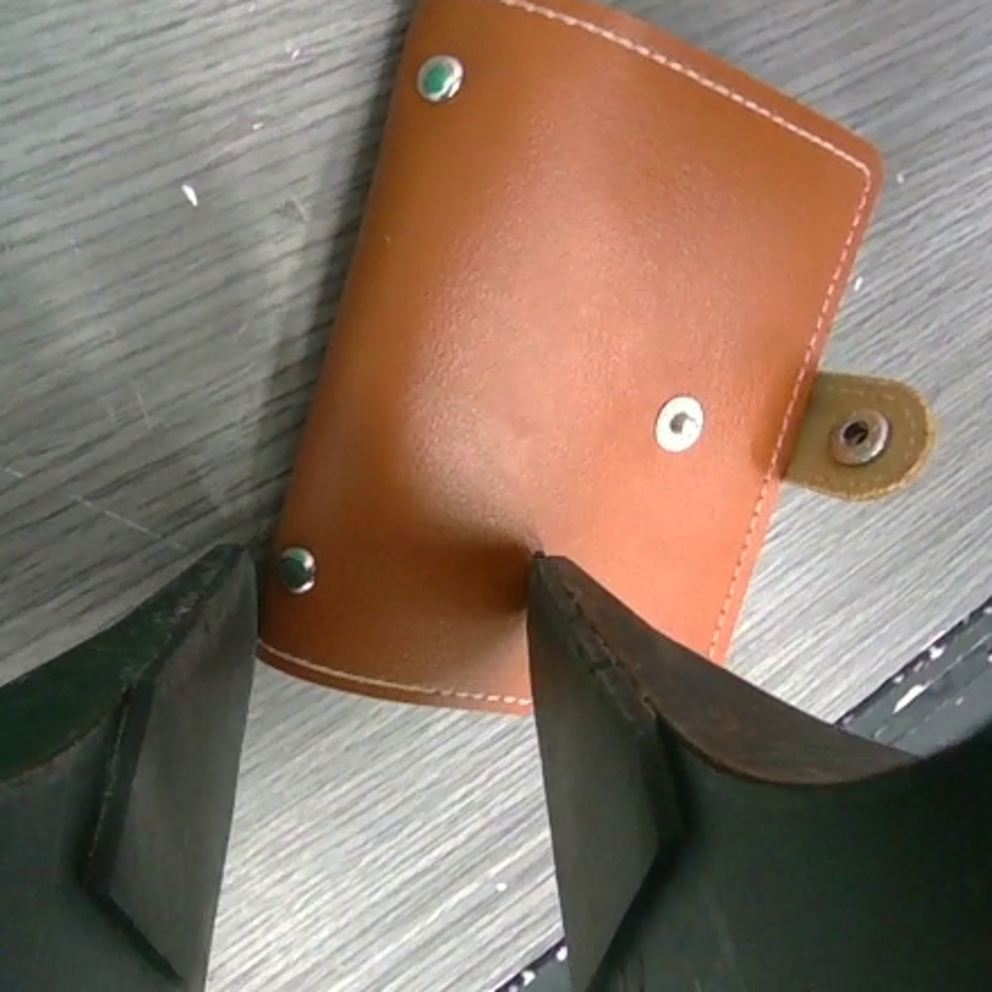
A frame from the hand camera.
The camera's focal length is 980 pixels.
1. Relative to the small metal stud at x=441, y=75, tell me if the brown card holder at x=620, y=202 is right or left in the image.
right
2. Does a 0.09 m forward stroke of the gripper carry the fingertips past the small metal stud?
yep
